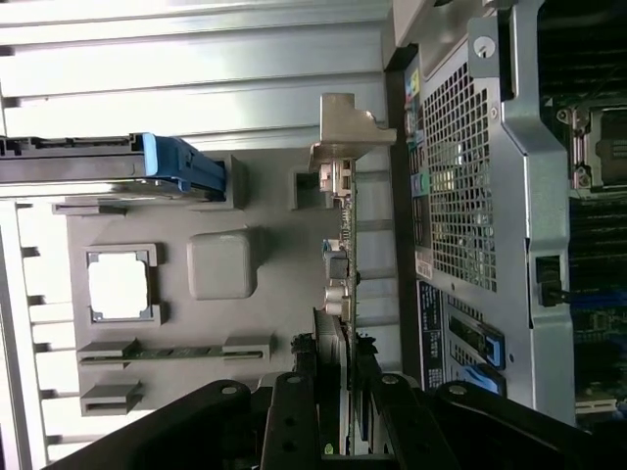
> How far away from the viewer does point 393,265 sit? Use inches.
12 inches
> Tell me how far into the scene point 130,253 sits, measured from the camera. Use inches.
12 inches
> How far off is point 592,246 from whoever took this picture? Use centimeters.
30 centimeters
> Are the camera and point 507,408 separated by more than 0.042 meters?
Yes
